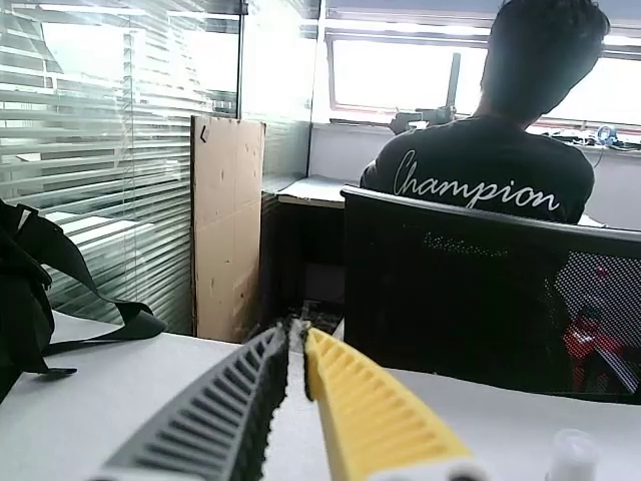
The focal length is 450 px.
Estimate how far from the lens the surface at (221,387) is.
Maybe 9.9 cm.

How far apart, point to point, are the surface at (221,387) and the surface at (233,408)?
Roughly 0.7 cm in a straight line.

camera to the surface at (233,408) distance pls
9.4 cm or so.

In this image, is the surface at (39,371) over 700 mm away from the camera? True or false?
False.

